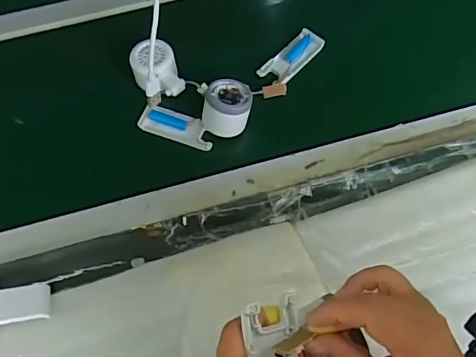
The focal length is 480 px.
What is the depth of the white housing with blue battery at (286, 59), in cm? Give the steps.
Endpoints: (261, 77), (311, 31)
Real span ≈ 9.7 cm
Span in pixels = √((311 − 261)² + (77 − 31)²) = 68 px
Distance from the camera = focal length × real span ÷ span in pixels = 480 × 9.7 ÷ 68 = 68.5 cm
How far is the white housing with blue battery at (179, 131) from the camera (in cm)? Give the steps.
Endpoints: (138, 119), (212, 144)
Real span ≈ 10.4 cm
Span in pixels = √((212 − 138)² + (144 − 119)²) = 78 px
Distance from the camera = focal length × real span ÷ span in pixels = 480 × 10.4 ÷ 78 = 64.0 cm
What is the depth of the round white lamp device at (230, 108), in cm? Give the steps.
Endpoints: (227, 78), (227, 137)
Real span ≈ 7.7 cm
Span in pixels = 137 − 78 = 59 px
Distance from the camera = focal length × real span ÷ span in pixels = 480 × 7.7 ÷ 59 = 62.6 cm
